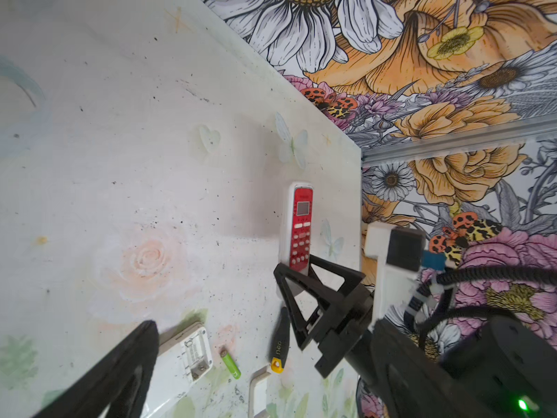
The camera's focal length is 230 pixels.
Comparing the spot at pixel (397, 238) and the spot at pixel (533, 193), the smaller distance from the camera belongs to the spot at pixel (397, 238).
From the spot at pixel (489, 83) to the spot at pixel (219, 202) it is 53.1 cm.
The spot at pixel (219, 202) has a depth from the camera of 31.7 cm.
